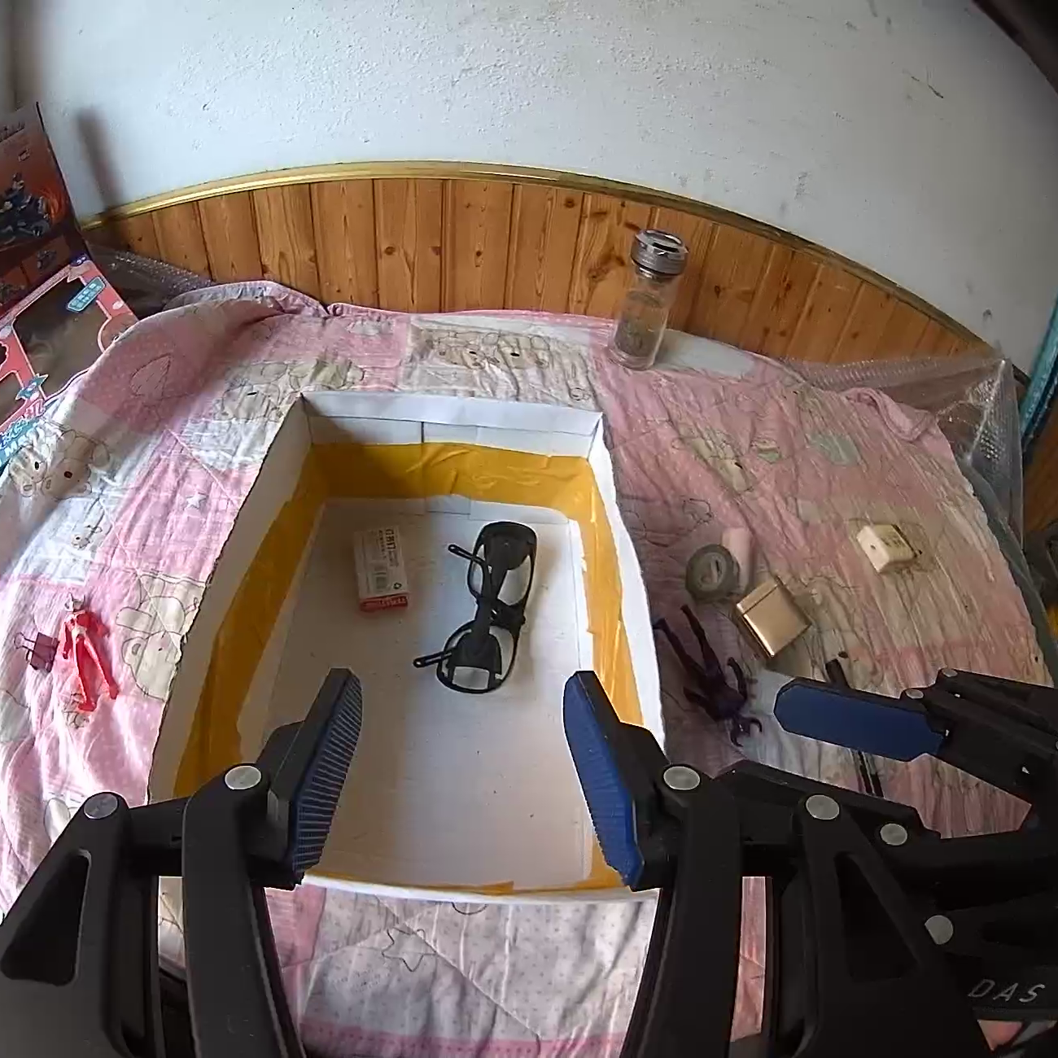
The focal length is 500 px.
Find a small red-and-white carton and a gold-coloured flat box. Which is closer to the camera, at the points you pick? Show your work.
Small red-and-white carton: pixel (382, 566), depth: about 38.2 cm
Gold-coloured flat box: pixel (776, 618), depth: about 32.8 cm
Comparison: 32.8 < 38.2
Closer: gold-coloured flat box
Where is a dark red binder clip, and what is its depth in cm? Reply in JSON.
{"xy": [41, 649], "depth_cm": 32.2}
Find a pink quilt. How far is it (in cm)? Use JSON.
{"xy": [788, 440], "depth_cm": 54.1}
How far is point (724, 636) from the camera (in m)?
0.37
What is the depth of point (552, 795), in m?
0.29
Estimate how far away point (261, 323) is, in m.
0.64
